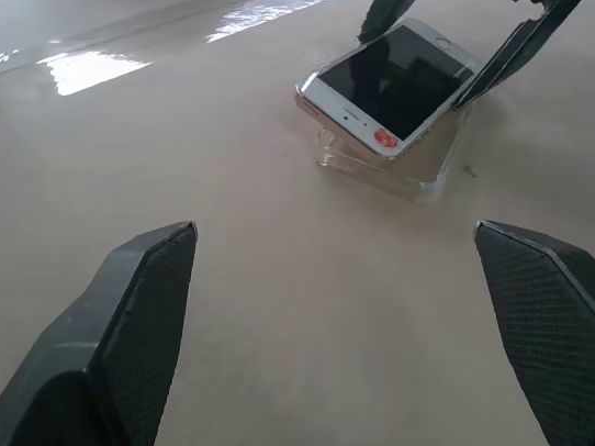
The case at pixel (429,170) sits 0.205 meters from the camera.
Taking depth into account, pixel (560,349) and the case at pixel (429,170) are 0.144 meters apart.
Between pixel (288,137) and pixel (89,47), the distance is 0.119 meters.
